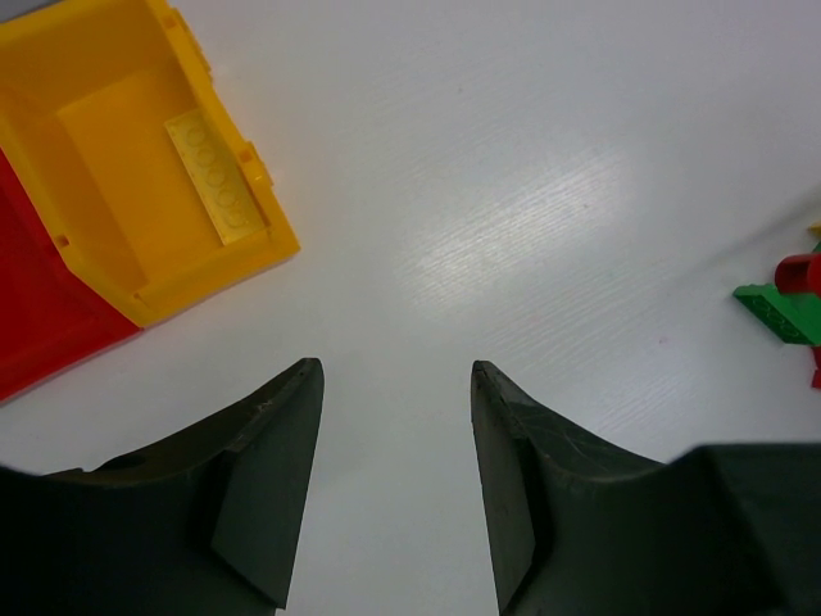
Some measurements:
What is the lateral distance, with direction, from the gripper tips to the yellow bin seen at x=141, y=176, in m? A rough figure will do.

left 0.18

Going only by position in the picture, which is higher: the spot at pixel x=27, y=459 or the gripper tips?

the gripper tips

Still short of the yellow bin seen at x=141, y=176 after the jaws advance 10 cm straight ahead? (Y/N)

Y

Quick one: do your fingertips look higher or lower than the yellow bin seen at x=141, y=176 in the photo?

lower

